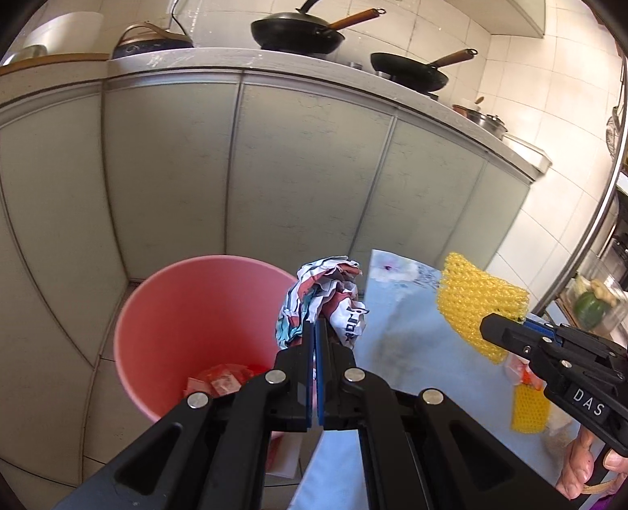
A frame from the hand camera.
Distance of the pink bucket at column 186, row 314 from the lens?
30.1 cm.
I'm trying to figure out if point column 116, row 377 or the crumpled printed paper wad at column 324, row 297 is closer to the camera. Which?
The crumpled printed paper wad at column 324, row 297.
closer to camera: point column 415, row 245 or point column 347, row 381?
Point column 347, row 381.
Taking point column 306, row 160 as the reference, how far behind it is point column 221, row 254 in depth?
12.6 cm.
Find the distance between point column 370, row 304 and the camera.
31.8 cm.
What's the distance between the pink bucket at column 186, row 314 and point column 370, row 304?
24.7 cm.
